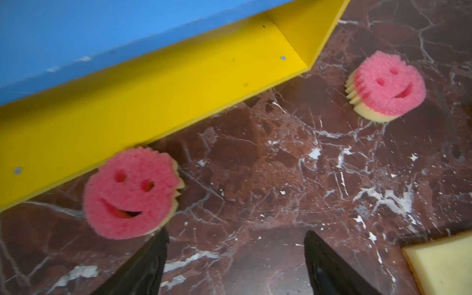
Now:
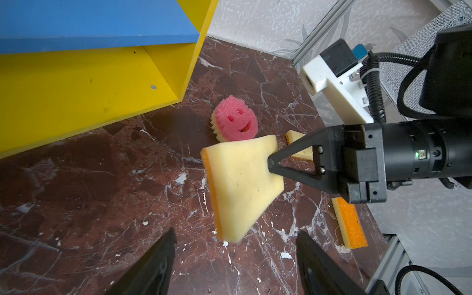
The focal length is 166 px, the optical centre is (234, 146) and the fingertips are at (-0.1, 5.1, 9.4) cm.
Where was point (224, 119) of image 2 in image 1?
[370, 82]
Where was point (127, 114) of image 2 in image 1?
[261, 88]
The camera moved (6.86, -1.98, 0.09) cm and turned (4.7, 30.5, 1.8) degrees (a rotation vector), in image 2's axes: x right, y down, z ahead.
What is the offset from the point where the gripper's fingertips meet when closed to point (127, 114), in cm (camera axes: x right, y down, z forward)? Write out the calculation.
In image 1: (261, 88)
Lens distortion: small
Corrected for the turn = (261, 88) rotated by (-4.7, -30.5, -1.8) degrees = (168, 101)
Disparity in x = 168 - 127 = 41 px
Pixels from centre = 168 - 234 = -66 px
Depth = (focal length · move right - pixels from centre · move ahead) / disparity = (166 · 6.86 - (-66) · 0.09) / 41 = (1138.76 - (-5.94)) / 41 = 1144.7 / 41 = 27.9 cm
Right of the camera ≈ -18.1 cm
Down from the camera ≈ -5.1 cm
Offset = (right, down, depth) - fingertips = (-18.1, -5.1, 27.9) - (-0.1, 5.1, 9.4) = (-18.0, -10.2, 18.5) cm
Between the fingers? no
